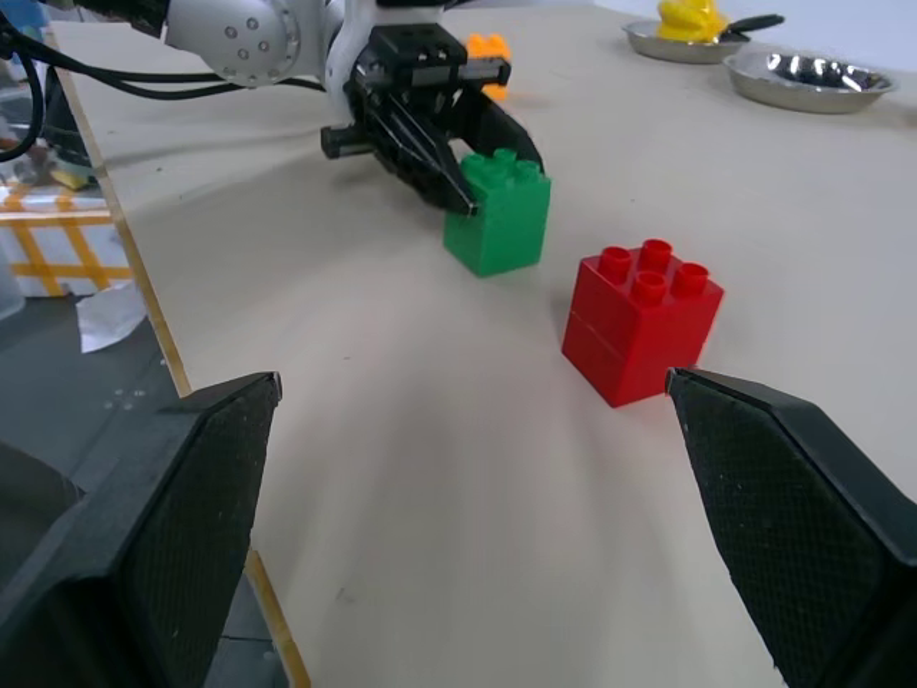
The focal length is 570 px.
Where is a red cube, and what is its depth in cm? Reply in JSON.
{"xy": [645, 307], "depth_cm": 16.1}
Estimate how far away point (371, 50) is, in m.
0.256
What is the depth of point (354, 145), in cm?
27.1
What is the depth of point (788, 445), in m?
0.069
